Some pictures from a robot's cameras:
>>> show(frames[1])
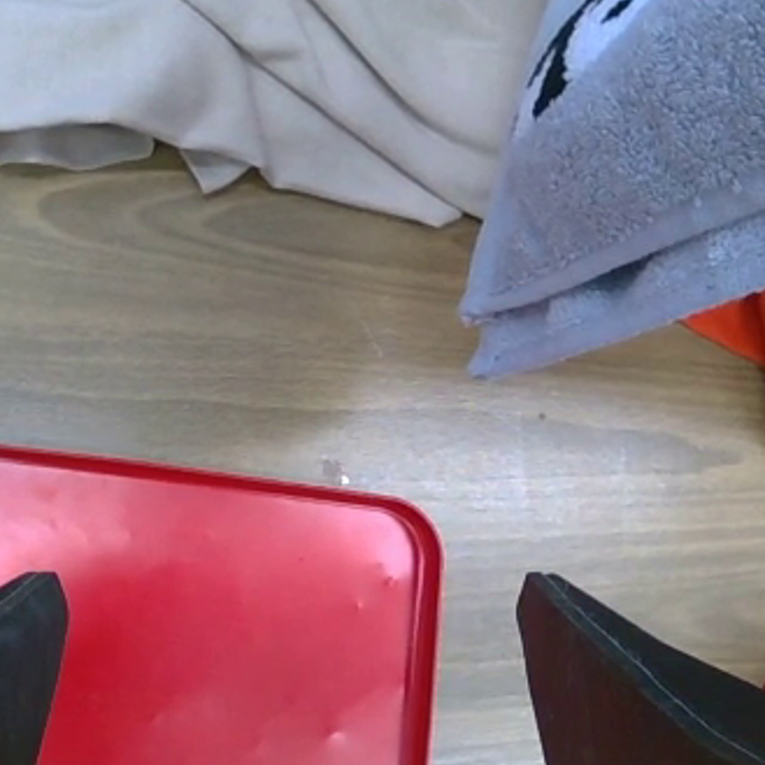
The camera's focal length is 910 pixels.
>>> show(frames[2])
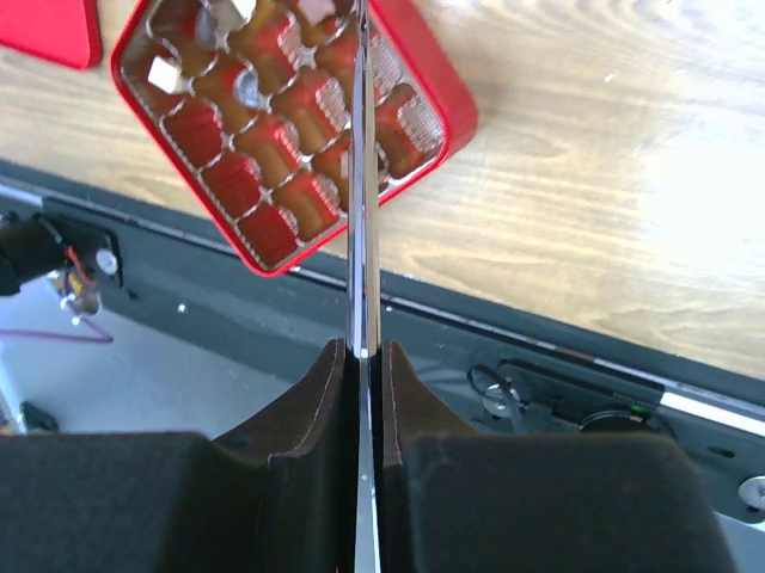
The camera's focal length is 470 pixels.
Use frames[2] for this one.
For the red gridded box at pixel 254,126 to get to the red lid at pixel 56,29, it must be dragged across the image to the left.
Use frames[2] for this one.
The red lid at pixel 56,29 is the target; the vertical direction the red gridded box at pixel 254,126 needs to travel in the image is up.
